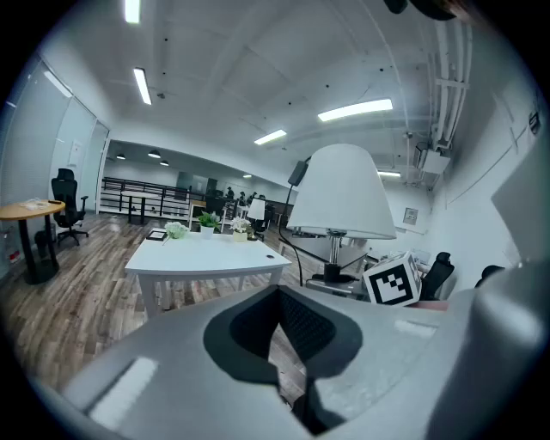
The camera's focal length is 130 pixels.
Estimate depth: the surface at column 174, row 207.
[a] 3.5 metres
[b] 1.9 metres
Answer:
[a]
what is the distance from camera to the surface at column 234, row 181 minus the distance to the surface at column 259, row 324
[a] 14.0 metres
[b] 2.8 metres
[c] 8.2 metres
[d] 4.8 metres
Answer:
[d]
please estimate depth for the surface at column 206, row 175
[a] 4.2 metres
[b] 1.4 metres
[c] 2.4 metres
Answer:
[a]
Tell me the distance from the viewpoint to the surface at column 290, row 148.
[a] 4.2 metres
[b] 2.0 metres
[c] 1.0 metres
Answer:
[a]
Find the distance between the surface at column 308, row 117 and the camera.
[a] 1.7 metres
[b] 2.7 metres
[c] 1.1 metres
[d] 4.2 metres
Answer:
[b]
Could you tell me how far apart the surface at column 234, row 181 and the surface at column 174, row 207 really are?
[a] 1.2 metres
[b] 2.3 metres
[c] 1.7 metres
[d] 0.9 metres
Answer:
[b]
